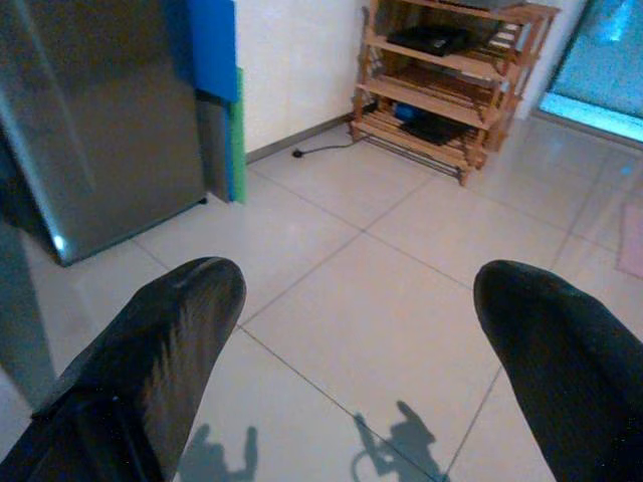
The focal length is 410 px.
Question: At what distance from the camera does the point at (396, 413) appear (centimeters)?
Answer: 84.3 centimeters.

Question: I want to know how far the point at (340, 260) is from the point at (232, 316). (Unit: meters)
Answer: 1.050 meters.

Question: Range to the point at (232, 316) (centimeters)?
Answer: 10.6 centimeters.

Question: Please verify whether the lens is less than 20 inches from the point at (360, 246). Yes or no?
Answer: No.

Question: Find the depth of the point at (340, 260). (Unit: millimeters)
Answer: 1153 millimeters.

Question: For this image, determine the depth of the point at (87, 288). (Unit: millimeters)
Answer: 971 millimeters.

